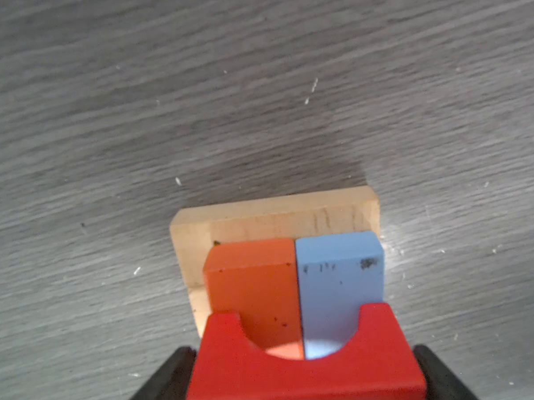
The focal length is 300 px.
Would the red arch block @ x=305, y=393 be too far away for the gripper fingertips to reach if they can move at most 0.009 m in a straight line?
Yes.
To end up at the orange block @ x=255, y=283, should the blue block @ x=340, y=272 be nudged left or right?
left
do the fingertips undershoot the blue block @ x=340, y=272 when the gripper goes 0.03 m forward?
No.
